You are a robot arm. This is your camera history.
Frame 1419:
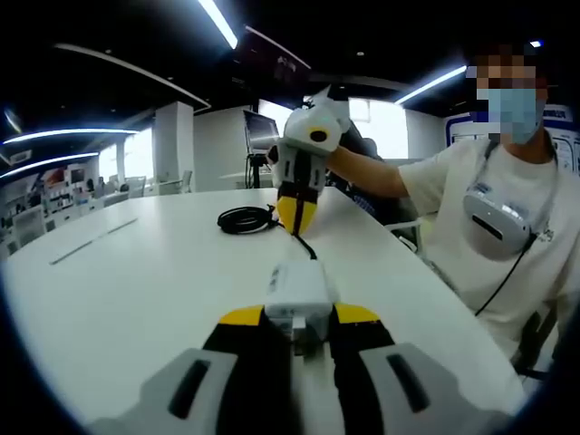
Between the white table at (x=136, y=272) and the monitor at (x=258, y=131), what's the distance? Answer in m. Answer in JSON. {"result_m": 0.893}
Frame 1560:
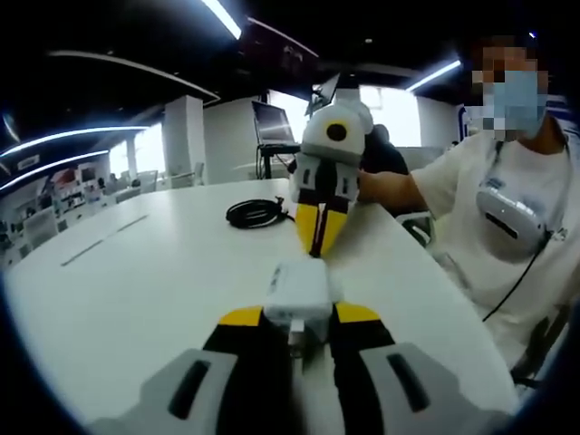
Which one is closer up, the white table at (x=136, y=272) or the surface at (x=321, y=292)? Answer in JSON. {"result": "surface at (x=321, y=292)"}
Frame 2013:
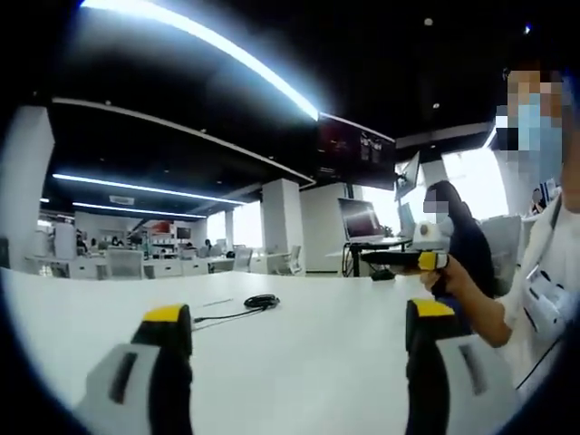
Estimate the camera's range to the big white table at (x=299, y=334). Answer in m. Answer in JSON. {"result_m": 0.307}
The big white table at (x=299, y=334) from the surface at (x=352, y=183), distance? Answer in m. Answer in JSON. {"result_m": 0.872}
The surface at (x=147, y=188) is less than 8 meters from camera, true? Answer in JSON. {"result": true}
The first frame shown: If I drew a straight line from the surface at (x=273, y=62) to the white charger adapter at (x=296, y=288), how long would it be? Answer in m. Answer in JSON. {"result_m": 1.090}
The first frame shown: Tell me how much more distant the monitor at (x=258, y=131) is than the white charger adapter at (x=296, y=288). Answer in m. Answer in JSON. {"result_m": 0.800}
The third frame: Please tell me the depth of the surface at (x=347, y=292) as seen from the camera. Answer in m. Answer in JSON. {"result_m": 0.570}
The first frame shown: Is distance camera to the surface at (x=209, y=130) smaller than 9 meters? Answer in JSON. {"result": true}
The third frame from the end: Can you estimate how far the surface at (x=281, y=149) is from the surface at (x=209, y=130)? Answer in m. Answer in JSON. {"result_m": 5.215}
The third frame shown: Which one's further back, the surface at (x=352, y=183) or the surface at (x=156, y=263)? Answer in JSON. {"result": "surface at (x=156, y=263)"}
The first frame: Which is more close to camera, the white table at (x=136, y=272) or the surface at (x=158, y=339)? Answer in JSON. {"result": "surface at (x=158, y=339)"}
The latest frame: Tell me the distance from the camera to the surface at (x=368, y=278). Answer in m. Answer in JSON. {"result_m": 0.727}
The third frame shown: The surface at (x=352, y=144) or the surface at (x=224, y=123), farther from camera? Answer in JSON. {"result": "surface at (x=224, y=123)"}
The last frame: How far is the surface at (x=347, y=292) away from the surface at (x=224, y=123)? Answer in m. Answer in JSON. {"result_m": 3.043}
